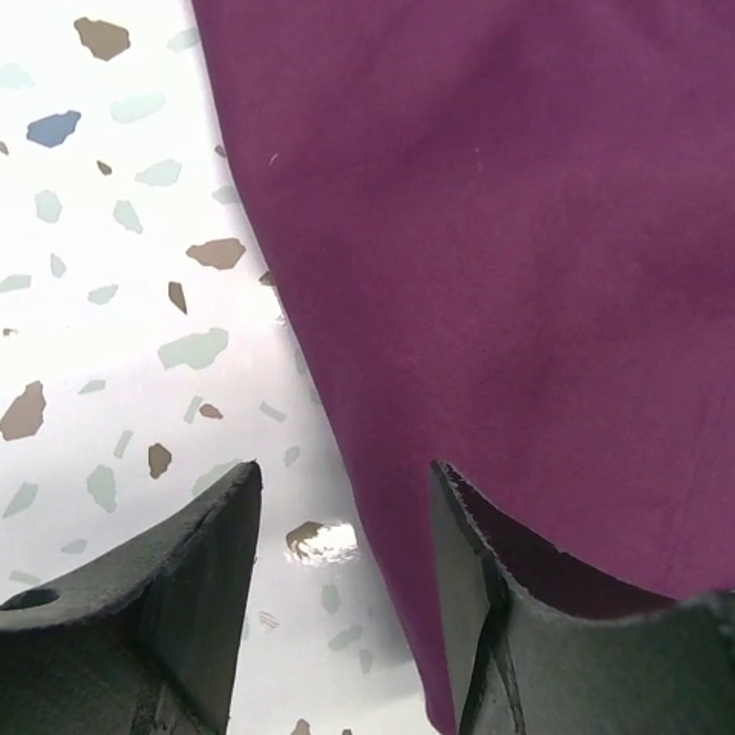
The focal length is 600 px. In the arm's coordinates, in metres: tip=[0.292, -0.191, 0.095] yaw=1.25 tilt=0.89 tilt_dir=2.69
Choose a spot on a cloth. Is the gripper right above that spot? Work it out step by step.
Cloth: pixel (558, 225)
Spot straight below the gripper: (319, 444)
Error right in the picture ~ 0.072 m
Error up in the picture ~ 0.073 m
Picture right, in the arm's axes = (cos(yaw), sin(yaw)) = (cos(1.25), sin(1.25)) = (0.315, 0.949)
Picture up, in the arm's axes = (-sin(yaw), cos(yaw)) = (-0.949, 0.315)
Move = error right * picture right + error up * picture up = 0.072 * (0.315, 0.949) + 0.073 * (-0.949, 0.315) = (-0.047, 0.091) m
New position = tip + move = (0.292, -0.191) + (-0.047, 0.091) = (0.245, -0.100) m
Distance to move = sqrt((-0.047)**2 + 0.091**2) = 0.102 m
Lined up (within 0.02 m)? 0.102 >= 0.02, so no
